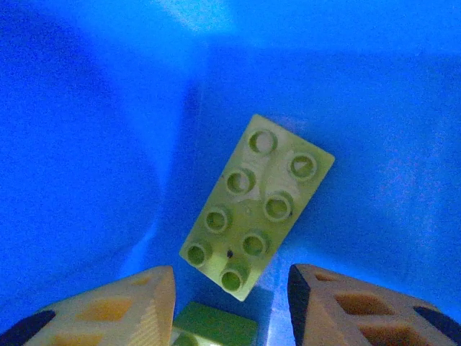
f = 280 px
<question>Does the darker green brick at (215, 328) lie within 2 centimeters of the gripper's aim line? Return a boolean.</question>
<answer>False</answer>
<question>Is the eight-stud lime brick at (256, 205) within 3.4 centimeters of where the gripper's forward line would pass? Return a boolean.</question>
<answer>True</answer>
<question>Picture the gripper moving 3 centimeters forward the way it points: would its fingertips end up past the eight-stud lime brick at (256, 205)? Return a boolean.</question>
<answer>True</answer>
